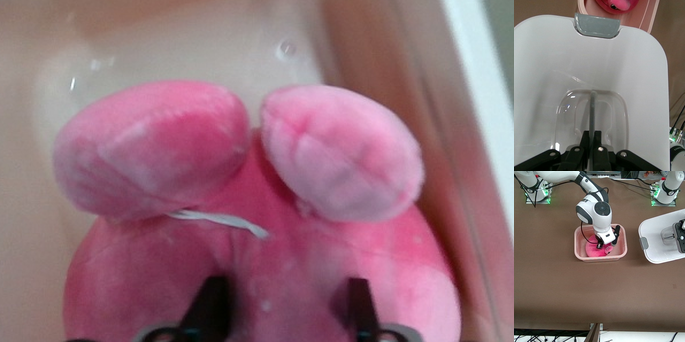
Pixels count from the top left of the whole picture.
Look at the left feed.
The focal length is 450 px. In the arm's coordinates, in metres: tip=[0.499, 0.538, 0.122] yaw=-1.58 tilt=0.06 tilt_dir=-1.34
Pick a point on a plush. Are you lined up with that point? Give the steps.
Plush: pixel (294, 211)
Where the gripper would land: (289, 304)
Gap right in the picture: about 0.003 m
Gap up in the picture: about 0.034 m
Picture right, in the arm's axes = (cos(yaw), sin(yaw)) = (cos(-1.58), sin(-1.58)) = (-0.009, -1.000)
Picture up, in the arm's axes = (-sin(yaw), cos(yaw)) = (1.000, -0.009)
Move = gap right * picture right + gap up * picture up = 0.003 * (-0.009, -1.000) + 0.034 * (1.000, -0.009) = (0.034, -0.003) m
Goal = tip + move = (0.499, 0.538) + (0.034, -0.003) = (0.533, 0.535) m
Distance to move = sqrt(0.034^2 + (-0.003)^2) = 0.034 m
Lined up (within 0.02 m)? 0.034 >= 0.02, so no
